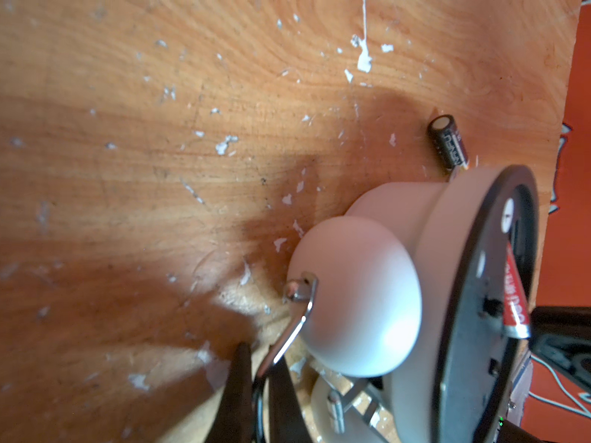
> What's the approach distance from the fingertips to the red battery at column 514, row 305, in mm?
22 millimeters
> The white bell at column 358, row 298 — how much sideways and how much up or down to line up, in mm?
Right 27 millimeters, up 35 millimeters
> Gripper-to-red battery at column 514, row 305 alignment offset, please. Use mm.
Right 113 millimeters, up 2 millimeters
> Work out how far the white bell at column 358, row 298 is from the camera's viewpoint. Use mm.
74 millimeters
